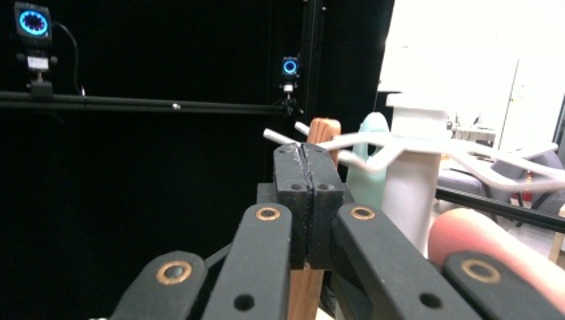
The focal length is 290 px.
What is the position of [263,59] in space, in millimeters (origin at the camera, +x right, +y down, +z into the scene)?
(-82, -447, 1291)

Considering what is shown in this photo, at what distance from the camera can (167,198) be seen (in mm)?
1140

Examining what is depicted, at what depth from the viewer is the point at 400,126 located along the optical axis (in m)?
0.106

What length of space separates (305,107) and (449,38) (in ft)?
11.940

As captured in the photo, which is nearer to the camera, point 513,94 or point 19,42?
point 19,42

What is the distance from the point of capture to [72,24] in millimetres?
832

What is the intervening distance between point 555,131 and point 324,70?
3.615m

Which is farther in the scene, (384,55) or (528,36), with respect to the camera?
(528,36)

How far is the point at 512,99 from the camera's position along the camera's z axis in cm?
359.3

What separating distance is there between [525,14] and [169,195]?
445.9 centimetres

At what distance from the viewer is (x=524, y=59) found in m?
3.481

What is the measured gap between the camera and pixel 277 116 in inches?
54.89

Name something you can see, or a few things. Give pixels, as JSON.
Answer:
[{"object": "wooden handle", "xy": [324, 131]}]

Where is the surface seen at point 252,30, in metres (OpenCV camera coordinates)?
(-0.124, -0.551, 1.227)

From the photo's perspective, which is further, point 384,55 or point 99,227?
point 384,55

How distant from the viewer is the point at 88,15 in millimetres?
852

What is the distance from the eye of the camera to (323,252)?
0.288 feet

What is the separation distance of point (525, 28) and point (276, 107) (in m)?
3.852
